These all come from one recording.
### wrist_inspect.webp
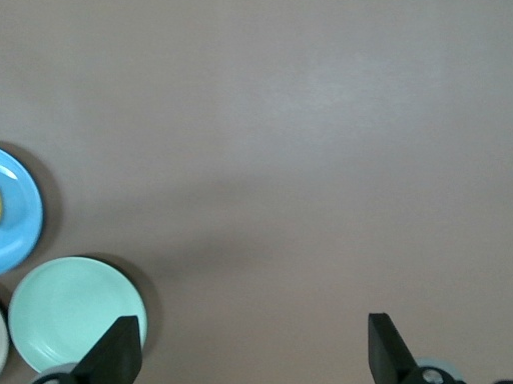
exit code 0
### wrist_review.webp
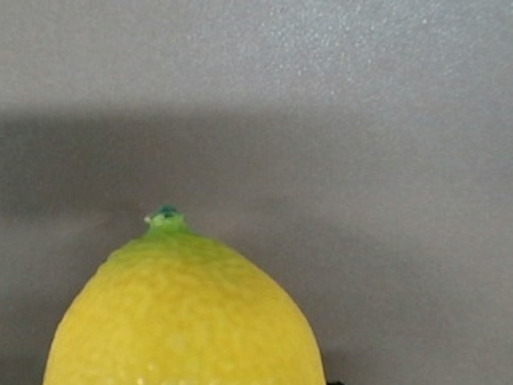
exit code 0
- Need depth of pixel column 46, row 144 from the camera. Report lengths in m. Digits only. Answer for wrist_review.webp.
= 0.161
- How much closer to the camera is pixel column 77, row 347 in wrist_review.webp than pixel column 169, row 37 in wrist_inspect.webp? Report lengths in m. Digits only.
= 0.424
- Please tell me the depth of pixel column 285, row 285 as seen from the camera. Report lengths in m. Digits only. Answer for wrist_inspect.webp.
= 0.597
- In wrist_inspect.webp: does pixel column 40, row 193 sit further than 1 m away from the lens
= no
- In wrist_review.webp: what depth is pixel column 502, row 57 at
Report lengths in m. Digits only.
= 0.161
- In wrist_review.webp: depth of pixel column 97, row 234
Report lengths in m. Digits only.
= 0.166
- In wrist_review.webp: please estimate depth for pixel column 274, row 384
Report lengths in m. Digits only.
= 0.122
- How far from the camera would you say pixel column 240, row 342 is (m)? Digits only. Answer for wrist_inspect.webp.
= 0.614
